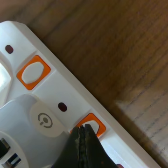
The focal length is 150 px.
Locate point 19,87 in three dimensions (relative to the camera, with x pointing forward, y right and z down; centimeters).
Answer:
(10.2, -4.4, 0.2)

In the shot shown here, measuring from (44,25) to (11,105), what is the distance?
0.068m

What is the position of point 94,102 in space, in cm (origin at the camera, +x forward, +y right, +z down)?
(10.8, 0.8, 1.3)

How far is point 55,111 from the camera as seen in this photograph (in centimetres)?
10.0

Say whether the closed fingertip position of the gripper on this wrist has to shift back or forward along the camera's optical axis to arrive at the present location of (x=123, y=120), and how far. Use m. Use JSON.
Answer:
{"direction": "forward", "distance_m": 0.021}

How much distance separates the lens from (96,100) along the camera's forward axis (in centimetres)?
11.4

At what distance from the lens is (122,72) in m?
0.109

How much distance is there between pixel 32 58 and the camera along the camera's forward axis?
10.0 cm

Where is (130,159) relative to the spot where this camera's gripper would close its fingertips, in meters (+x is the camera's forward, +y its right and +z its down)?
(0.005, 0.036, 0.015)

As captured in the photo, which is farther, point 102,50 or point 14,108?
point 102,50

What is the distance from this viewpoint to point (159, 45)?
9.9 centimetres

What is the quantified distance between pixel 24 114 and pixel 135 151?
76mm

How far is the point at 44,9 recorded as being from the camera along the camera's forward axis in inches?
4.43

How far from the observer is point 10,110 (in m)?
0.075

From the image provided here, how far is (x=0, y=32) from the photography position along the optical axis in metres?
0.100

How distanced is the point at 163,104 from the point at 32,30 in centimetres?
11.2

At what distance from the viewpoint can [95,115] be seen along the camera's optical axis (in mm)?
100

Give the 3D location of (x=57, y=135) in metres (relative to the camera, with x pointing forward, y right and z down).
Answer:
(0.079, -0.014, 0.027)

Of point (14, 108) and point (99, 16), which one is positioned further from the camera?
point (99, 16)

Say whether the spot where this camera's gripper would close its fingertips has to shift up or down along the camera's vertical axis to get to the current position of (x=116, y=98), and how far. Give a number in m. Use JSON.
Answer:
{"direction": "up", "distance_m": 0.023}

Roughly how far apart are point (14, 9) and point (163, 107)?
0.136 m

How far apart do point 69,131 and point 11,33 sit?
0.252 feet

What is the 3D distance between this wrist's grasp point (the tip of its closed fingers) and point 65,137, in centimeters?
1.4

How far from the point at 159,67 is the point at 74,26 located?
2.56 inches

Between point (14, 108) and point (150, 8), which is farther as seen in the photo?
point (150, 8)
